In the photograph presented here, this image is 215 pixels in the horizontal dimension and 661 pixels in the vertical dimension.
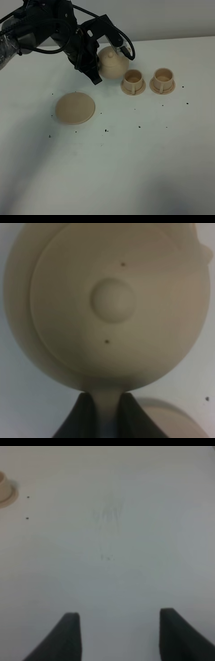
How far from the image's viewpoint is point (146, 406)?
0.228 metres

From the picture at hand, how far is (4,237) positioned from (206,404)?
0.724ft

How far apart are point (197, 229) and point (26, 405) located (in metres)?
0.206

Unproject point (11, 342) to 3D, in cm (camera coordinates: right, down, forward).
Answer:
(-8.5, 1.1, 24.2)

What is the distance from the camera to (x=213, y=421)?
22.1cm

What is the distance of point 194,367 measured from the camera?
0.222m

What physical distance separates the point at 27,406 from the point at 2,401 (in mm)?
24

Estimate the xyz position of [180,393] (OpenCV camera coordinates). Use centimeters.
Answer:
(6.0, 5.1, 22.4)

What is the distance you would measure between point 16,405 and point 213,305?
0.620ft

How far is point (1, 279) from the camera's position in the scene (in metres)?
0.242

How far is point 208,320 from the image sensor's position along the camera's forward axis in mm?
220

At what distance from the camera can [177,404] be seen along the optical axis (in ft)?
0.738

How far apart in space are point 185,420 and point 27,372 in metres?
0.141

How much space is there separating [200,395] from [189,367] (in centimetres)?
2.4

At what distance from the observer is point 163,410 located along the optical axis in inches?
8.90

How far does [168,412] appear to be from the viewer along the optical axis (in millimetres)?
225

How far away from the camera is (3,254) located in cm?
23.9

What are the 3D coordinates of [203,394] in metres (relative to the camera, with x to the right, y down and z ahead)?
(0.077, 0.051, 0.221)
